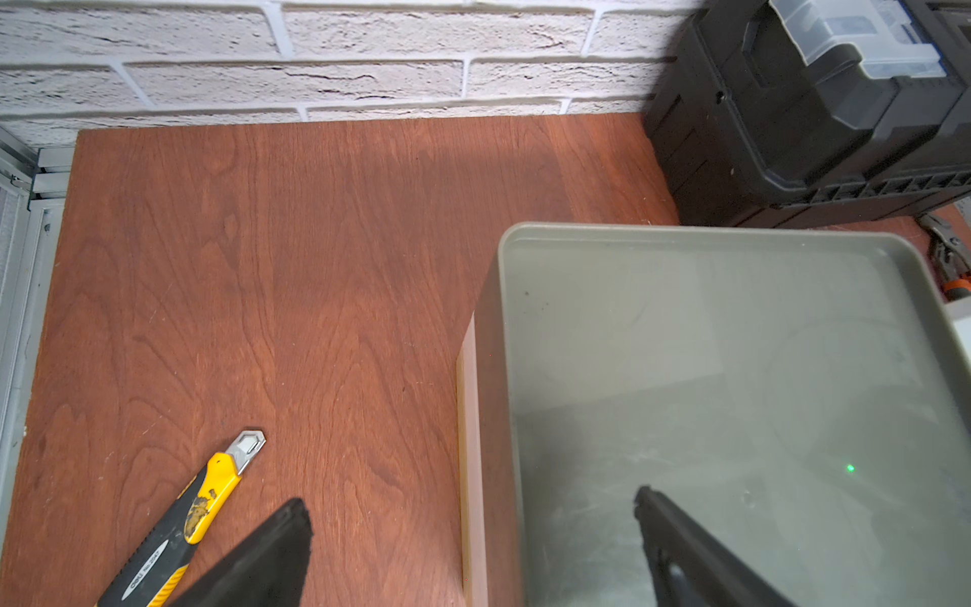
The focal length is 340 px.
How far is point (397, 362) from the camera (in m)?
0.328
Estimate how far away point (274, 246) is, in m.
0.348
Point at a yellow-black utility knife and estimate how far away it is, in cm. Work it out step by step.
Position in the image: (153, 572)
Edges: (167, 510), (202, 537)
Apparent size = sqrt((202 - 167)^2 + (537 - 510)^2) = 44 px
Actual size: about 3.1 cm
Depth = focal length * actual size / apparent size = 340 * 3.1 / 44 = 24.0 cm
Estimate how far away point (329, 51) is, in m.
0.341
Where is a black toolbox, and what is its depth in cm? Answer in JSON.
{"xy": [790, 144], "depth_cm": 29.1}
